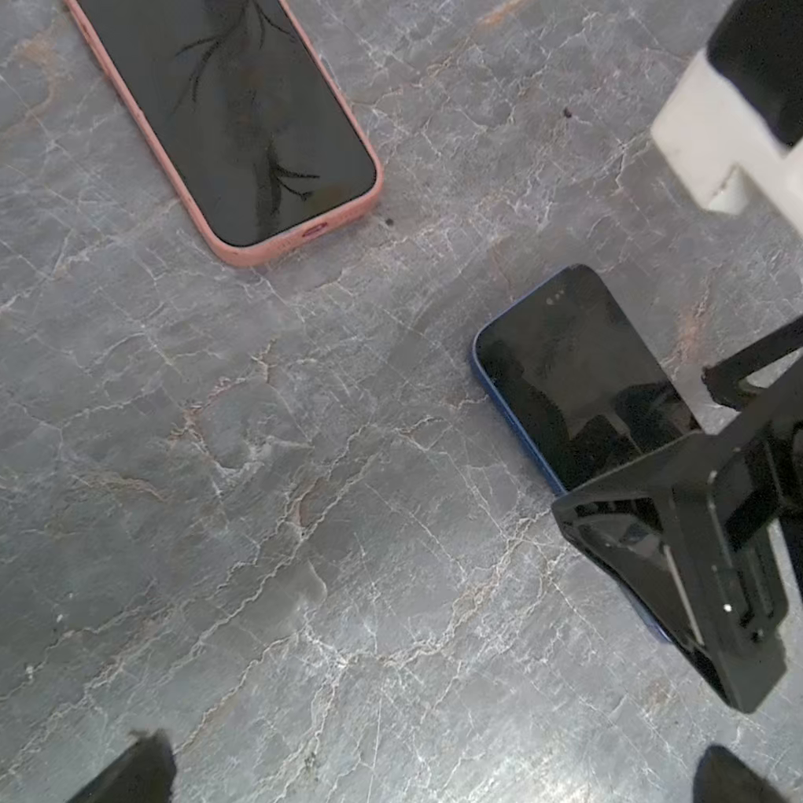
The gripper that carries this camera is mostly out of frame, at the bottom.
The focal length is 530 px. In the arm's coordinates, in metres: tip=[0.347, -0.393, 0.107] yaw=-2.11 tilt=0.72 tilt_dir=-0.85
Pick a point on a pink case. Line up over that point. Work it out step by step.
Pink case: at (233, 123)
Where the gripper would land: (355, 681)
Error right in the image ≈ -0.053 m
Error up in the image ≈ 0.192 m
Image right, in the arm's axes = (cos(yaw), sin(yaw)) = (cos(-2.11), sin(-2.11)) = (-0.513, -0.858)
Image up, in the arm's axes = (-sin(yaw), cos(yaw)) = (0.858, -0.513)
Move = error right * image right + error up * image up = -0.053 * (-0.513, -0.858) + 0.192 * (0.858, -0.513) = (0.192, -0.053) m
Target = tip + move = (0.347, -0.393) + (0.192, -0.053) = (0.539, -0.446) m
Distance to move = sqrt(0.192^2 + (-0.053)^2) = 0.199 m
Lined up before the move (within 0.02 m)? 0.199 >= 0.02, so no
